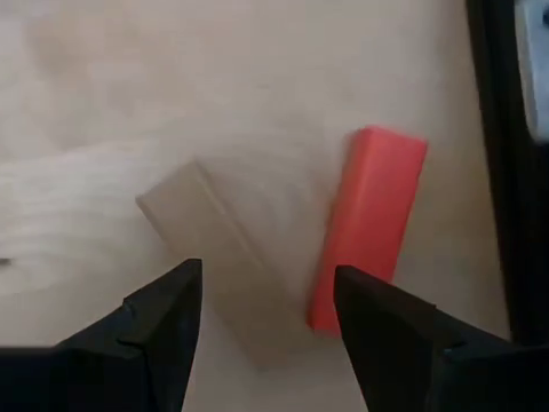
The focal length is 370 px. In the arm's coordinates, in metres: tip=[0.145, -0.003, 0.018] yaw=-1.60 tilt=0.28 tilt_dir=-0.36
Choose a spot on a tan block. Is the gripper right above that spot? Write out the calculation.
Tan block: pixel (222, 275)
Going straight down, the gripper lands at: (254, 250)
Offset right in the image ~ -0.012 m
Offset up in the image ~ -0.009 m
Image right, in the arm's axes = (cos(yaw), sin(yaw)) = (cos(-1.60), sin(-1.60)) = (-0.029, -1.000)
Image up, in the arm's axes = (-sin(yaw), cos(yaw)) = (1.000, -0.029)
Move = offset right * image right + offset up * image up = -0.012 * (-0.029, -1.000) + (-0.009) * (1.000, -0.029) = (-0.009, 0.012) m
Target = tip + move = (0.145, -0.003) + (-0.009, 0.012) = (0.136, 0.009) m
Distance to move = sqrt((-0.009)**2 + 0.012**2) = 0.015 m
Lined up (within 0.02 m)? 0.015 < 0.02, so yes
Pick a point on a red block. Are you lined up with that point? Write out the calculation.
Red block: pixel (368, 229)
Going straight down, the gripper lands at: (254, 250)
Offset right in the image ~ 0.040 m
Offset up in the image ~ 0.009 m
Image right, in the arm's axes = (cos(yaw), sin(yaw)) = (cos(-1.60), sin(-1.60)) = (-0.029, -1.000)
Image up, in the arm's axes = (-sin(yaw), cos(yaw)) = (1.000, -0.029)
Move = offset right * image right + offset up * image up = 0.040 * (-0.029, -1.000) + 0.009 * (1.000, -0.029) = (0.008, -0.040) m
Target = tip + move = (0.145, -0.003) + (0.008, -0.040) = (0.153, -0.043) m
Distance to move = sqrt(0.008**2 + (-0.040)**2) = 0.041 m
Lined up (within 0.02 m)? 0.041 >= 0.02, so no
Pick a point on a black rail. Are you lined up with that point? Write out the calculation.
Black rail: pixel (507, 172)
Going straight down, the gripper lands at: (254, 250)
Offset right in the image ~ 0.094 m
Offset up in the image ~ 0.030 m
Image right, in the arm's axes = (cos(yaw), sin(yaw)) = (cos(-1.60), sin(-1.60)) = (-0.029, -1.000)
Image up, in the arm's axes = (-sin(yaw), cos(yaw)) = (1.000, -0.029)
Move = offset right * image right + offset up * image up = 0.094 * (-0.029, -1.000) + 0.030 * (1.000, -0.029) = (0.027, -0.095) m
Target = tip + move = (0.145, -0.003) + (0.027, -0.095) = (0.172, -0.098) m
Distance to move = sqrt(0.027**2 + (-0.095)**2) = 0.099 m
Lined up (within 0.02 m)? 0.099 >= 0.02, so no
